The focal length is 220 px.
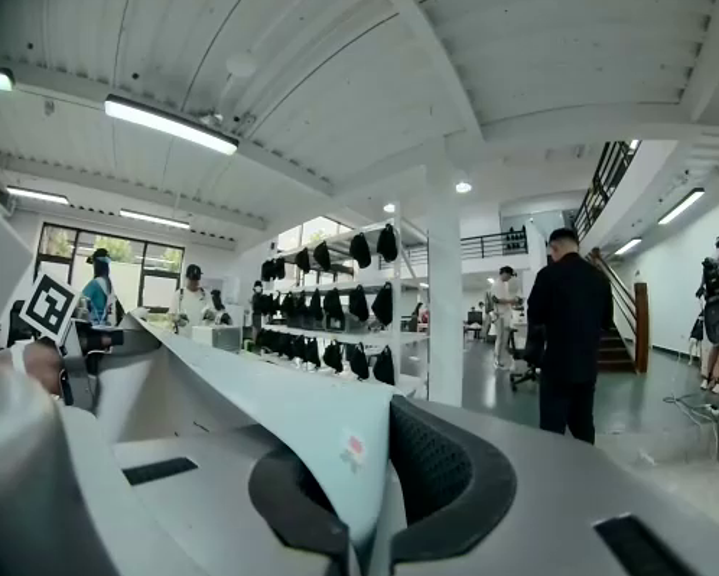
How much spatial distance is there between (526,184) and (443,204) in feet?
18.02

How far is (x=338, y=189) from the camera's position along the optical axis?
2.64 metres

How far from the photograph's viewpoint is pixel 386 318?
1.39 metres

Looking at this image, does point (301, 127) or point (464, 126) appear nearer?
point (464, 126)

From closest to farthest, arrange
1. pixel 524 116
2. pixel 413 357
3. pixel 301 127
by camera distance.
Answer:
pixel 524 116 < pixel 301 127 < pixel 413 357

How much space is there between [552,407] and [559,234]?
1.06 metres

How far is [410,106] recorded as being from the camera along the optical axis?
57.08 inches

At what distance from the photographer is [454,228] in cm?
166.4

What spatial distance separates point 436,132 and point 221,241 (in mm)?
4896

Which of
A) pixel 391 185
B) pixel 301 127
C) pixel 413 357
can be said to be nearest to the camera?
pixel 301 127

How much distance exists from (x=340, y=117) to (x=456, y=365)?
2325 millimetres

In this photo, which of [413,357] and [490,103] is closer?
[490,103]

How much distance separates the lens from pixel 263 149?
201.3cm

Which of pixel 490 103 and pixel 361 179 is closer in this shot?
pixel 490 103

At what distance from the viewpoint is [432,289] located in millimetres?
1703

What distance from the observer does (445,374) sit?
5.073 feet

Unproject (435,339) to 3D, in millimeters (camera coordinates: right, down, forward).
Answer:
(591, 416, 1632)

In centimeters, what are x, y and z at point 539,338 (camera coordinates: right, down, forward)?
(190.8, 55.9, 184.2)

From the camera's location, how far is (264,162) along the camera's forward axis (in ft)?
6.69

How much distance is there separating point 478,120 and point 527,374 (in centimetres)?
273.8

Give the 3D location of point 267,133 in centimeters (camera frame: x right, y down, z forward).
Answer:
(-93.1, -147.3, 183.0)

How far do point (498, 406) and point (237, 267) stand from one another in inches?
217.86

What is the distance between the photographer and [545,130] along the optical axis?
45.41 inches
